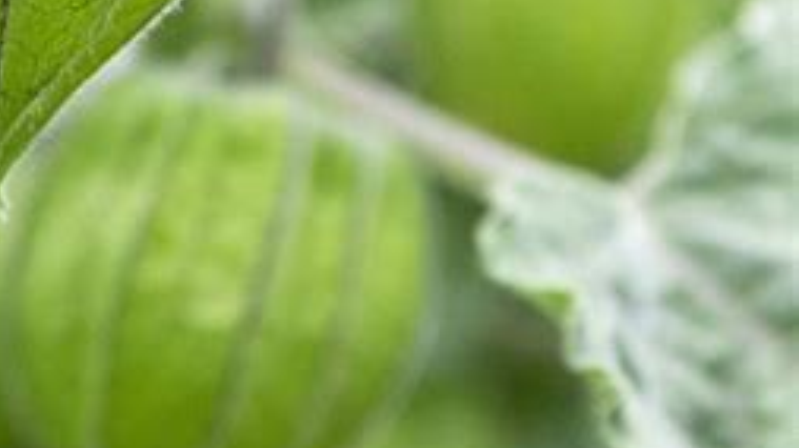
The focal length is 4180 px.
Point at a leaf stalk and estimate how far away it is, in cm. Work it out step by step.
Pixel: (415, 124)
Opposite edges: (285, 61), (554, 171)
Span in the image = sqrt((554 - 285)^2 + (171 - 61)^2) = 291 px
Actual span ≈ 2.2 cm
Depth = focal length * actual span / span in the image = 4180 * 2.2 / 291 = 31.6 cm
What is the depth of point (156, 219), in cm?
30.2
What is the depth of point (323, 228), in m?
0.301
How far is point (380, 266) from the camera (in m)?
0.302
